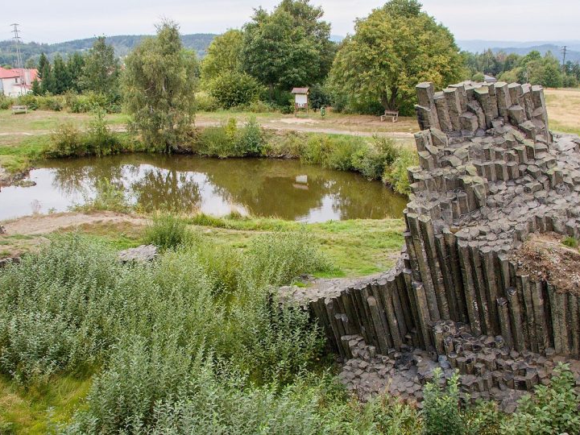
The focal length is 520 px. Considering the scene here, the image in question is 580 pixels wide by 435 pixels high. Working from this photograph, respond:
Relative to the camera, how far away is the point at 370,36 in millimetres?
31657

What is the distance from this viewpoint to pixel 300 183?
25651 millimetres

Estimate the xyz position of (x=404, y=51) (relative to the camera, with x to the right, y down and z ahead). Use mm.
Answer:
(6937, -10057, 31721)

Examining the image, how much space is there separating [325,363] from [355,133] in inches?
942

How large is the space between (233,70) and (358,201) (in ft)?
92.8

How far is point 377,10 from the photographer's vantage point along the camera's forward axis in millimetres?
33779

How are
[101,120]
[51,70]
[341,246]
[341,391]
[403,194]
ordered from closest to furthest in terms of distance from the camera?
[341,391] → [341,246] → [403,194] → [101,120] → [51,70]

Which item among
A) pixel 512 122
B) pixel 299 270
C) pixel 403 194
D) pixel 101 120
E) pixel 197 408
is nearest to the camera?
pixel 197 408

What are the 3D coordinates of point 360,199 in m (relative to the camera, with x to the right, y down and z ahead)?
(3.07, -0.79, 22.82)

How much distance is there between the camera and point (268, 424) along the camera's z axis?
488 cm

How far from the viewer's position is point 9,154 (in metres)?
28.7

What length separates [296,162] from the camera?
29368 mm

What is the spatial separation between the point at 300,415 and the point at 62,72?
5417 cm

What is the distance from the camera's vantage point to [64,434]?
5216 millimetres

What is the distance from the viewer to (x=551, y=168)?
769 cm

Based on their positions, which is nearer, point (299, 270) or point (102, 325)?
point (102, 325)

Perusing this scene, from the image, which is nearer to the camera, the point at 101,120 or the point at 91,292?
the point at 91,292

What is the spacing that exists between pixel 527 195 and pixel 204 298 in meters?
5.13

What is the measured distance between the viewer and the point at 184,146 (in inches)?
1251

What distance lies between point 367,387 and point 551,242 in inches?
119

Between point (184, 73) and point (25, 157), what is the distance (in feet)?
32.6

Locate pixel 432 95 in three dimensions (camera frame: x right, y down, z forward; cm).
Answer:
(212, -182, 783)

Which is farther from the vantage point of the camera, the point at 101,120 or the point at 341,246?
the point at 101,120
